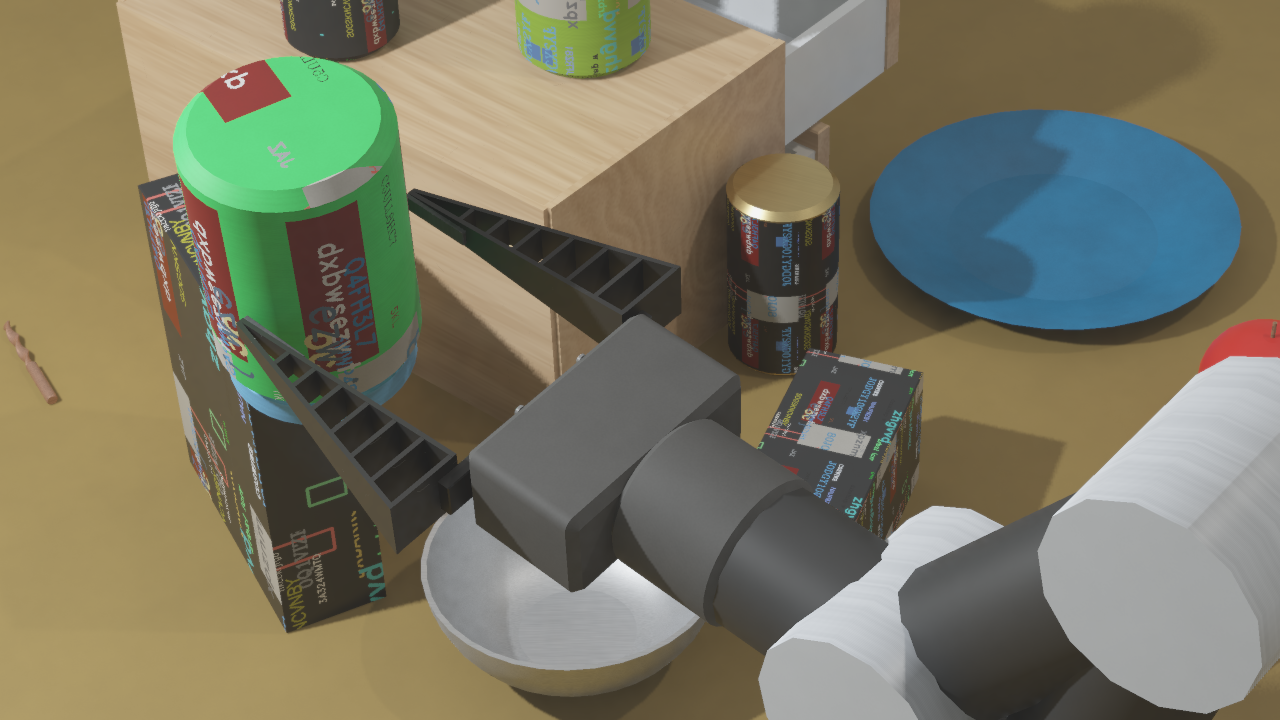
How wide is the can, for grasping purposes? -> 0.06 m.
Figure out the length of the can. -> 0.13 m.
